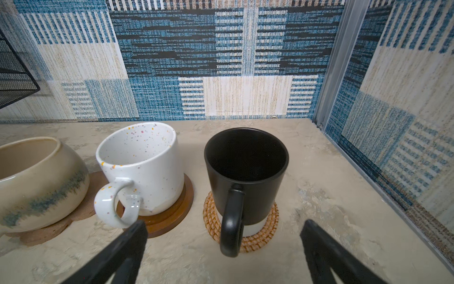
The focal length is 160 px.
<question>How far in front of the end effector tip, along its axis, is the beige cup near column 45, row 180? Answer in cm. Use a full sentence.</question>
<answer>Counting only the direction the gripper points, the beige cup near column 45, row 180 is ahead of the jaw tips by 8.2 cm.</answer>
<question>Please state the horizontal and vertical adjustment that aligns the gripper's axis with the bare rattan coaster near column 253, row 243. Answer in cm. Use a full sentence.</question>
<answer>To line the gripper up with the bare rattan coaster near column 253, row 243 in its own frame, it should move 3.7 cm right and 10.5 cm down.</answer>
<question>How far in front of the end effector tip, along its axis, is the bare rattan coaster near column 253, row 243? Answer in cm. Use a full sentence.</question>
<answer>Counting only the direction the gripper points, the bare rattan coaster near column 253, row 243 is ahead of the jaw tips by 5.9 cm.</answer>
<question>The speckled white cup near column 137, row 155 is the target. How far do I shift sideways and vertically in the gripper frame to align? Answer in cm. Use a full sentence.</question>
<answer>The in-plane displacement from the gripper axis to the speckled white cup near column 137, row 155 amounts to 12.8 cm left and 4.0 cm down.</answer>
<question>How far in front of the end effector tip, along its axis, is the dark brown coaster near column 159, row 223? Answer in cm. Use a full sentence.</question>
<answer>Counting only the direction the gripper points, the dark brown coaster near column 159, row 223 is ahead of the jaw tips by 8.1 cm.</answer>
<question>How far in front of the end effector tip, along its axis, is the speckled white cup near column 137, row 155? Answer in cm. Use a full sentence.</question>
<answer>Counting only the direction the gripper points, the speckled white cup near column 137, row 155 is ahead of the jaw tips by 14.5 cm.</answer>
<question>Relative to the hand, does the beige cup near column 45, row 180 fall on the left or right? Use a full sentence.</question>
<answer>The beige cup near column 45, row 180 is positioned to the gripper's left.</answer>
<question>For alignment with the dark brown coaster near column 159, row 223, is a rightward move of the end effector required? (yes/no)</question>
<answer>no</answer>
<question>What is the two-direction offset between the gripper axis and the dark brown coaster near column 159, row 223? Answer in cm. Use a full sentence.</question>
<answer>The sideways and vertical offset from the gripper's axis to the dark brown coaster near column 159, row 223 is 8.3 cm left and 9.9 cm down.</answer>
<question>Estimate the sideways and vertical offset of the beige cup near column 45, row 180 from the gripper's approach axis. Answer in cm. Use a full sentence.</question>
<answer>The alignment correction needed for the beige cup near column 45, row 180 in gripper coordinates is 20.0 cm left and 3.2 cm down.</answer>
